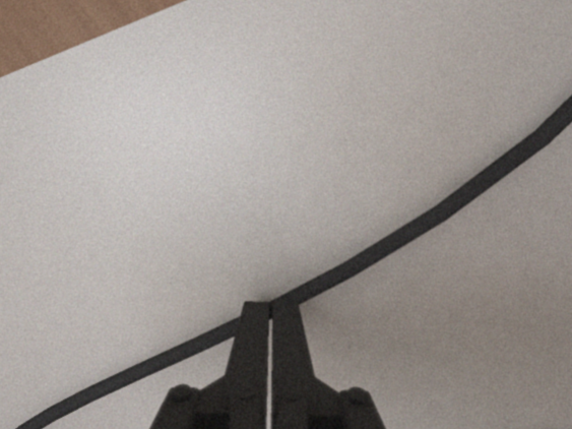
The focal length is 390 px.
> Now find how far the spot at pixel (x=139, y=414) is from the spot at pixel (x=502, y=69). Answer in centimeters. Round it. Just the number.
19
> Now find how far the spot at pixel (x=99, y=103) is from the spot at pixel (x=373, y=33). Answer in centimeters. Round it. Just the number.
10
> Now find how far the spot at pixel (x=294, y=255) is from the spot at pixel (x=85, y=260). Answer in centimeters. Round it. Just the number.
8
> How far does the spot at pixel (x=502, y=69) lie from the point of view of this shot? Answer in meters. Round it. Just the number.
0.13
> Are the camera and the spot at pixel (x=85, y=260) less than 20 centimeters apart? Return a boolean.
True
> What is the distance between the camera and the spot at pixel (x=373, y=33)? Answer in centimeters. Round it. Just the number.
13
